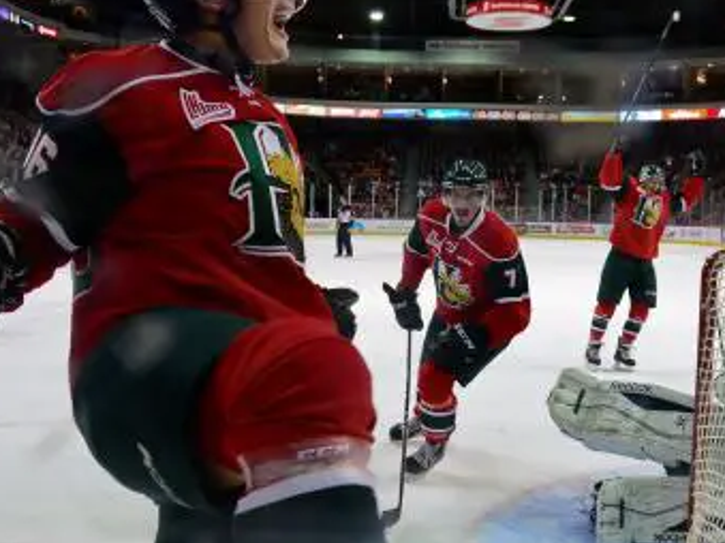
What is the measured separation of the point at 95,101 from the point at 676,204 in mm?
6372

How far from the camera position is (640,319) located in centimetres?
607

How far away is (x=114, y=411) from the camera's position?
925 millimetres

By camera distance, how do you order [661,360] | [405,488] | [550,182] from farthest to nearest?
[550,182] > [661,360] > [405,488]

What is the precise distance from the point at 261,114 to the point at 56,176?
259 mm

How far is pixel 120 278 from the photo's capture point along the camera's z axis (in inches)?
39.9

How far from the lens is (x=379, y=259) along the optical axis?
14.4 meters

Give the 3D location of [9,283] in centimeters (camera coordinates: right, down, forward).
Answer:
(-42, 1, 110)

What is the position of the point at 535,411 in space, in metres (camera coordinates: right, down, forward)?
(0.84, 0.68, 4.43)

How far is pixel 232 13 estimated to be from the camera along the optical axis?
1.17 m

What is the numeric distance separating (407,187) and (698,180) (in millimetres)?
19916

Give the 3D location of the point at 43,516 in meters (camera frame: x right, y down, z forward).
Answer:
(-0.97, 0.74, 2.80)

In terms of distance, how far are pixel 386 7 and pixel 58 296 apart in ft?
71.3

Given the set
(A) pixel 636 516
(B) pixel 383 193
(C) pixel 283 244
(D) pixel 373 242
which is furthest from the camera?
(B) pixel 383 193

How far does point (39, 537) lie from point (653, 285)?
4.66 meters

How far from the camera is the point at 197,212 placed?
3.36 feet

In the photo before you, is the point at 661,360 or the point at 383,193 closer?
the point at 661,360

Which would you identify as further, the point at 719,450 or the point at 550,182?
the point at 550,182

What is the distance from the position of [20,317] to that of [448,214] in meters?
4.61

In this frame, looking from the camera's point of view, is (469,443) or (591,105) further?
(591,105)

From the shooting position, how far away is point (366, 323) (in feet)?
24.2

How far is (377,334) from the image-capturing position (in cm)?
683

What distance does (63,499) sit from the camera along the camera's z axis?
9.76 feet
